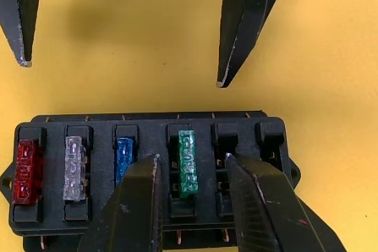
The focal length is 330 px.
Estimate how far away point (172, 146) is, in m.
0.11
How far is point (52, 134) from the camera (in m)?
0.11
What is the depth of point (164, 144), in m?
0.11
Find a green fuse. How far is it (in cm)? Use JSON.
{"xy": [188, 161], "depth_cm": 10.4}
